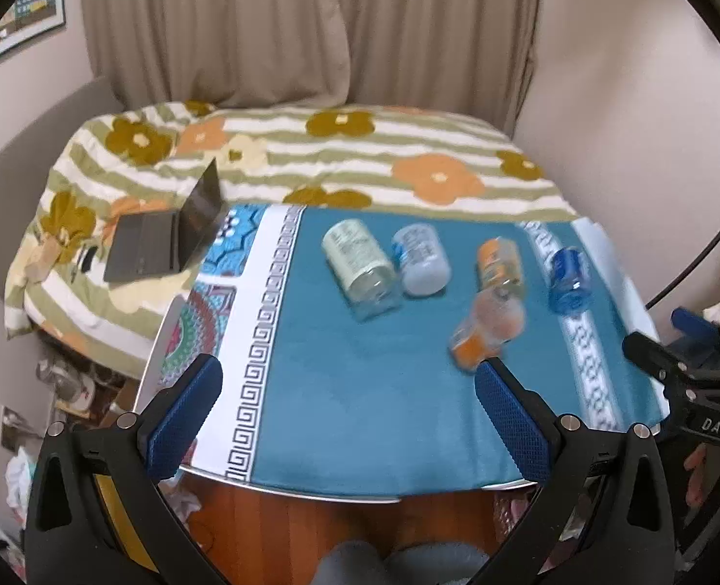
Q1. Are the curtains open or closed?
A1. The curtains are closed.

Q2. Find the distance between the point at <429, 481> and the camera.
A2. 25.1 centimetres

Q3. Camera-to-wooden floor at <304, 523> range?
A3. 74.0 centimetres

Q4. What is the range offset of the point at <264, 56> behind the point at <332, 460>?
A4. 72.1 centimetres

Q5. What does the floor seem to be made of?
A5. The floor seems to be made of reddish-brown wood.

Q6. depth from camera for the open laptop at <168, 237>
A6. 68.4 centimetres

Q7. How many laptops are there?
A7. One laptop

